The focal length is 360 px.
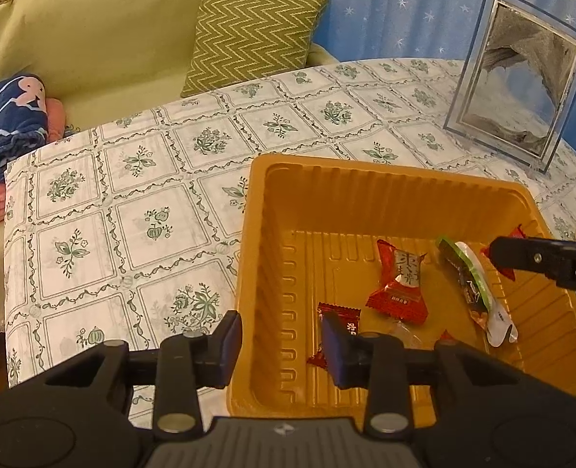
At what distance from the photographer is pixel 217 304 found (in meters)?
0.27

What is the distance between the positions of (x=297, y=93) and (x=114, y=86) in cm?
86.4

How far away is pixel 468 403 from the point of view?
6.2 centimetres

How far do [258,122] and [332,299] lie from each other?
0.25 m

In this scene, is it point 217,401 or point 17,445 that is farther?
point 217,401

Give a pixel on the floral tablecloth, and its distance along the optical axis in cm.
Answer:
[122,215], 32.1 cm

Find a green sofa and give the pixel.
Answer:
[74, 45]

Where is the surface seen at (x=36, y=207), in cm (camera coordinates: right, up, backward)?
(-26.5, 2.7, -31.6)

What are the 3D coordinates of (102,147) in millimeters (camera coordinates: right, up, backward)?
(-221, 103, -384)

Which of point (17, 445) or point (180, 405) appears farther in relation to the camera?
point (180, 405)

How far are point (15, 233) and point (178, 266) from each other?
186 mm

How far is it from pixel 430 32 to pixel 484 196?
68.9cm

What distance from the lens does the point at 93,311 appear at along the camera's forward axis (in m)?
0.26

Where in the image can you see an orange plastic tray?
(273, 234)

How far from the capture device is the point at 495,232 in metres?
0.33

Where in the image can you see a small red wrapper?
(343, 314)

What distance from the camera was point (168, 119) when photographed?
426mm

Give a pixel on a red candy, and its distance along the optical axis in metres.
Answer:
[398, 286], 0.265 metres

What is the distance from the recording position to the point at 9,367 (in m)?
0.22

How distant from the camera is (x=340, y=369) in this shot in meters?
0.10

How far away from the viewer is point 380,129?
17.39 inches
